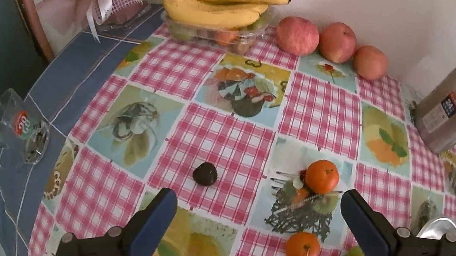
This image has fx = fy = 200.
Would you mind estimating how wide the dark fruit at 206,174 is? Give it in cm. ~2.7 centimetres
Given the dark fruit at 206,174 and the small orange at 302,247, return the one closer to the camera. the small orange
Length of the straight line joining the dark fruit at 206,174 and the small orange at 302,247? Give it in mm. ~125 millimetres
